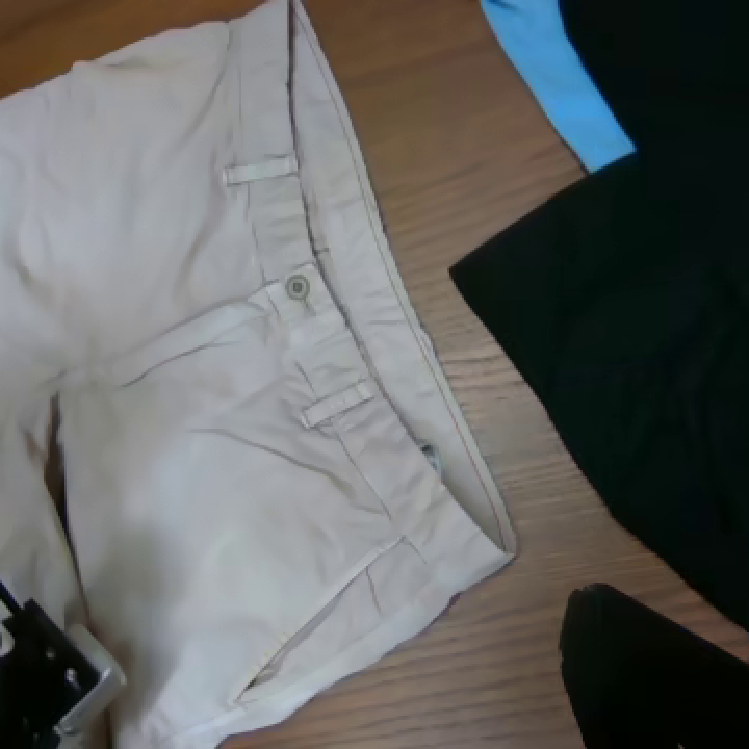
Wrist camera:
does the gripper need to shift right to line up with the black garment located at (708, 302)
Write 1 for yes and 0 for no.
1
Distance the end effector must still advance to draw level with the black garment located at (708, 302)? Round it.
approximately 0.29m
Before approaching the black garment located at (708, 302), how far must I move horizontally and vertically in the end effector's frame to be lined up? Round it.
right: 0.24m / down: 0.05m
